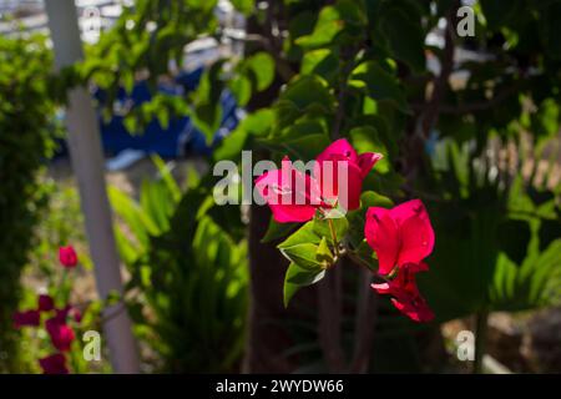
Prompt: How far back from the lens is the small pink flower at 399,235? Answer in centimetres. Number only.
Response: 50.5

Prompt: what is distance of the pink bougainvillea flower at 318,187 to the camera
Answer in centimetres. Number only.
Response: 52.1

Prompt: Depth to the flower cluster at 380,223, please. Answer in centimetres. Number only.
Response: 50.3

Prompt: Give the depth of point 412,258 relative to the camera. Answer in centimetres. Number only.
Response: 50.6

Prompt: What's the extra depth of point 227,210 beyond point 344,67? Answer in centimetres. Number only.
Response: 10.3

